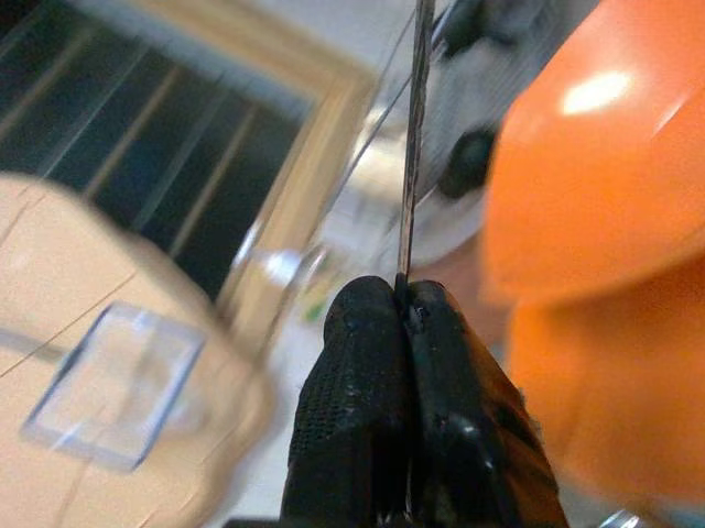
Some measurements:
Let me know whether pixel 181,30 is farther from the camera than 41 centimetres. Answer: yes
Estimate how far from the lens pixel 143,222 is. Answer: 57 centimetres
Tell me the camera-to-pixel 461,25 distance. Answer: 50 centimetres
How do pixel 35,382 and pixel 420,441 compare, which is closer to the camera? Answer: pixel 420,441
